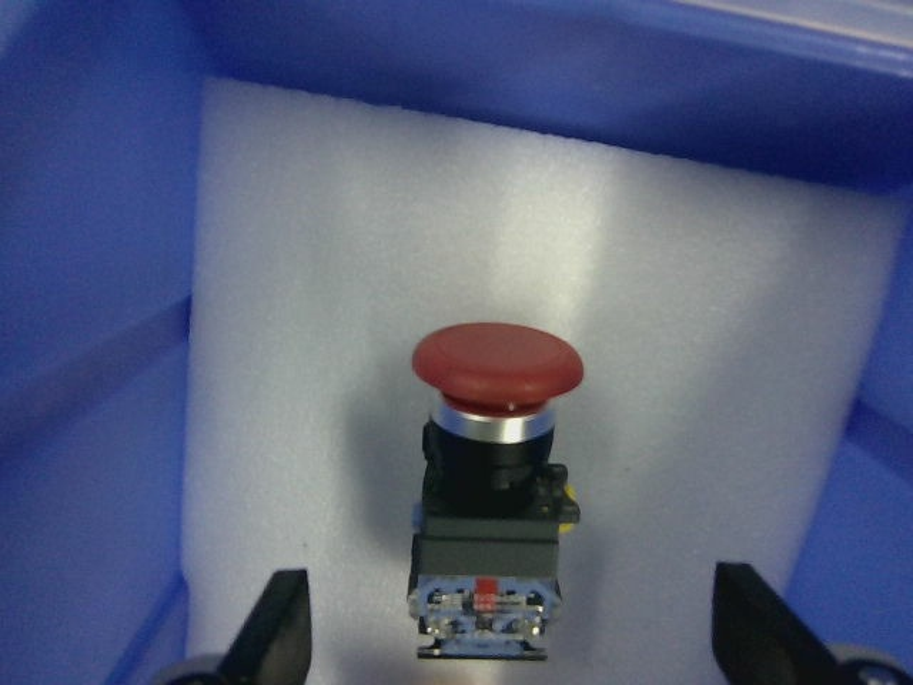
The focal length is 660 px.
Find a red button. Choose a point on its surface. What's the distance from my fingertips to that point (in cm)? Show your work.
Where the fingertips would meet: pixel (508, 581), depth ≈ 16.0 cm
Red button: pixel (492, 370), depth ≈ 14.7 cm
Ahead = object depth − fingertip depth = 14.7 − 16.0 = -1.3 cm
Right of the fingertips ≈ -0.4 cm
Down from the fingertips ≈ -5.1 cm
Distance = √(ahead² + right² + down²) = √((-1.3)² + (-0.4)² + (-5.1)²) = 5.3 cm
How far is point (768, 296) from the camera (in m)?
0.171
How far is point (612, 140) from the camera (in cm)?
16.0
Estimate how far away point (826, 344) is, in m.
0.174
